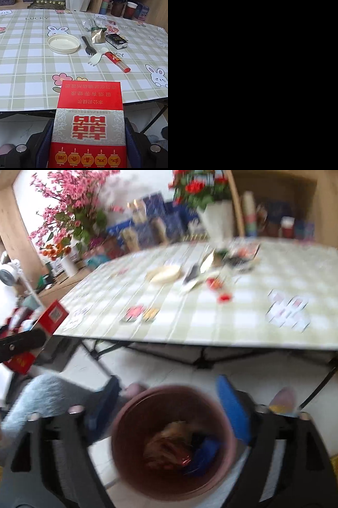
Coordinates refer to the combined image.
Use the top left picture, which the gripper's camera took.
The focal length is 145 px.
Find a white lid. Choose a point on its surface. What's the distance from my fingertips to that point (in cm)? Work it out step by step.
Where the fingertips would meet: pixel (87, 120), depth ≈ 13.1 cm
White lid: pixel (63, 43), depth ≈ 39.5 cm
Forward = object depth − fingertip depth = 39.5 − 13.1 = 26.4 cm
Right of the fingertips ≈ -6.8 cm
Down from the fingertips ≈ -14.6 cm
Straight-line distance = √(forward² + right² + down²) = √(26.4² + (-6.8)² + (-14.6)²) = 30.9 cm
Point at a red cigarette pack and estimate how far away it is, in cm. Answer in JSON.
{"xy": [88, 127], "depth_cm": 10.7}
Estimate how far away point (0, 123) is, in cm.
65.6
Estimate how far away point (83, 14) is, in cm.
63.1
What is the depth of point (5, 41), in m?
0.356
